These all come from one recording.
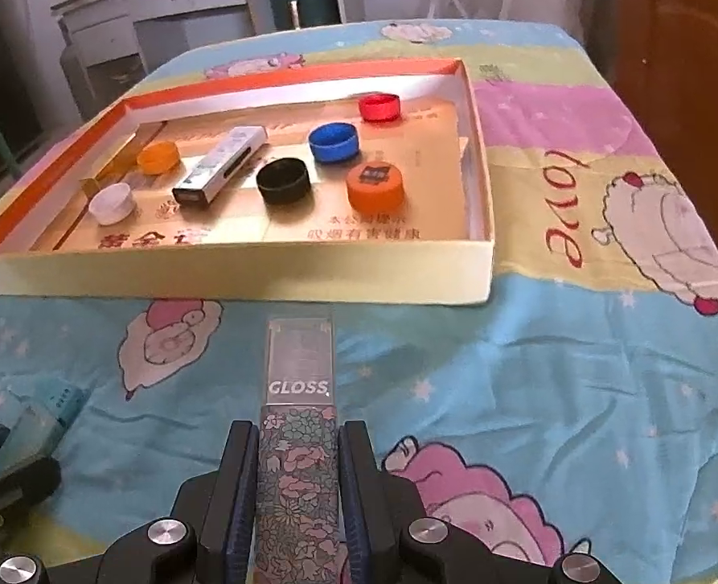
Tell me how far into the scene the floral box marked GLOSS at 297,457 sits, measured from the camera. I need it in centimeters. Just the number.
11.2
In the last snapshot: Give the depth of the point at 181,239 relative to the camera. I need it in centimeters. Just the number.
26.2
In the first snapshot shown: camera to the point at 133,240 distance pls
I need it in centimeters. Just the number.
27.0
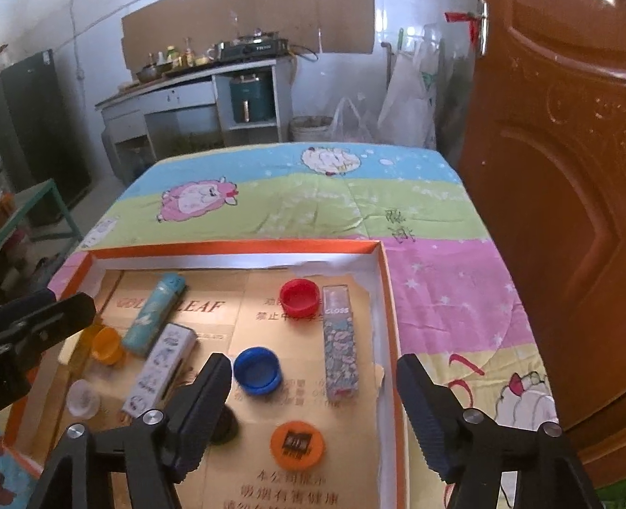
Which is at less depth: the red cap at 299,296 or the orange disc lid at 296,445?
orange disc lid
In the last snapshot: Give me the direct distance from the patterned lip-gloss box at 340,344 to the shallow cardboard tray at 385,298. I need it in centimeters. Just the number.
4.8
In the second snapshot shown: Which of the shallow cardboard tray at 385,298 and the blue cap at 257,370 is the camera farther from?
shallow cardboard tray
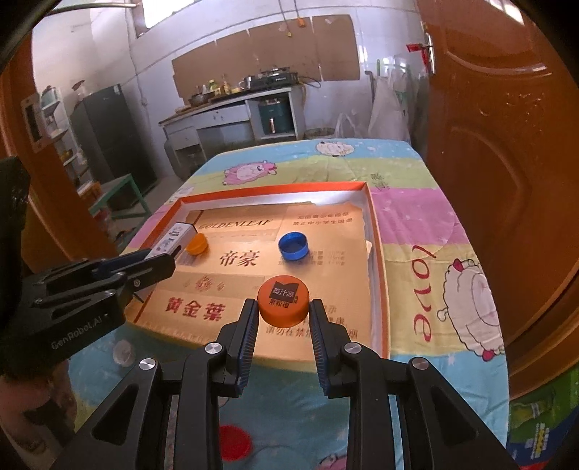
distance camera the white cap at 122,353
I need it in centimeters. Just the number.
17.4
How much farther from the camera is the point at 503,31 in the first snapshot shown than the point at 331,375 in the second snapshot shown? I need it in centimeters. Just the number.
36.3
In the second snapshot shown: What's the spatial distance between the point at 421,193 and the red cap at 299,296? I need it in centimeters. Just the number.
22.3
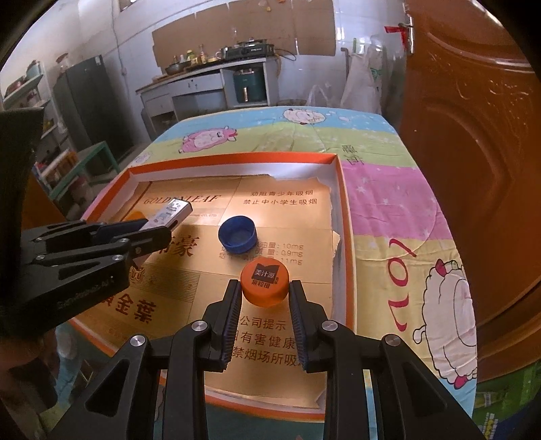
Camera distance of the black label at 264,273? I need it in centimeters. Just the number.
12.3
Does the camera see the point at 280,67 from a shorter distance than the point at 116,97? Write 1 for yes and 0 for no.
1
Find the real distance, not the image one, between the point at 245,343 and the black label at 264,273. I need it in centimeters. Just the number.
5.2
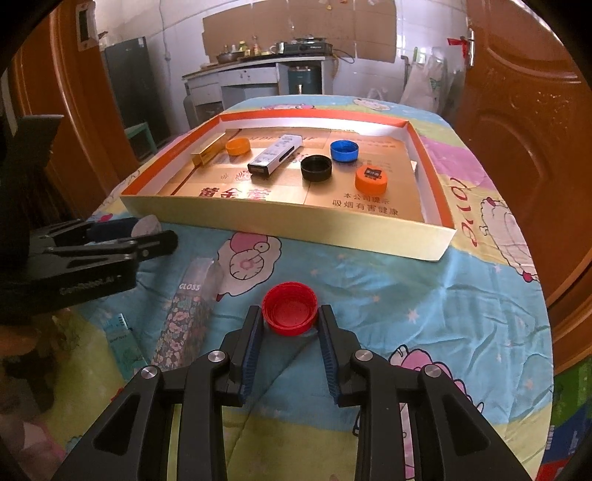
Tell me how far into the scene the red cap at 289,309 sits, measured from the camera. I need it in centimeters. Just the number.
12.6
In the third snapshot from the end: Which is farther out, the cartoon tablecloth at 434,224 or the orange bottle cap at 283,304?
cartoon tablecloth
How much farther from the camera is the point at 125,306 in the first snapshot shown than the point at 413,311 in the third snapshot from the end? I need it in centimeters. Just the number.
5.8
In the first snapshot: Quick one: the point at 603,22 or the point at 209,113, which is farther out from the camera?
point at 603,22
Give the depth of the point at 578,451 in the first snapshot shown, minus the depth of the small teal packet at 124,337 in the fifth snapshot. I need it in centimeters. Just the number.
3.7
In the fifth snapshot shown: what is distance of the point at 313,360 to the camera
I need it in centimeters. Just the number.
11.0
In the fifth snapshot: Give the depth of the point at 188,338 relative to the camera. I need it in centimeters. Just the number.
10.7
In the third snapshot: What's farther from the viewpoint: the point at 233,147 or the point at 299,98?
point at 233,147
